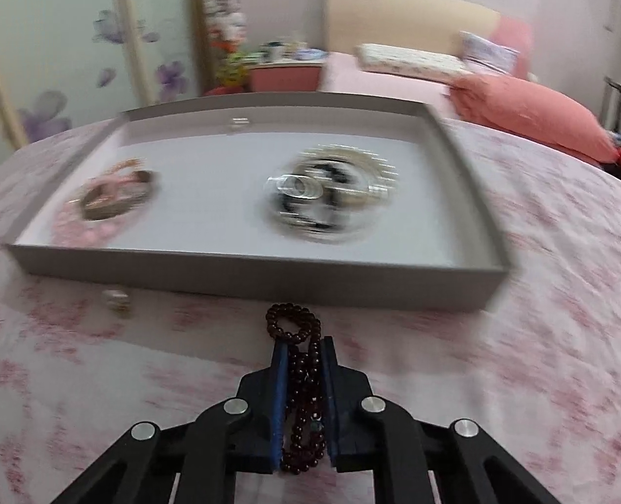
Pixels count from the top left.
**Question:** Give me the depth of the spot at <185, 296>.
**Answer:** 14.5 centimetres

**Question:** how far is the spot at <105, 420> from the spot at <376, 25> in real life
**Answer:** 216.7 centimetres

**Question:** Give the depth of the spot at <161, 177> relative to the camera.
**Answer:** 22.2 centimetres

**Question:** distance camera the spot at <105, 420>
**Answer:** 9.9 centimetres

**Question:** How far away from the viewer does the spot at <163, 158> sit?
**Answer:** 24.4 centimetres

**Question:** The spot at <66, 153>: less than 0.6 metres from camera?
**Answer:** yes

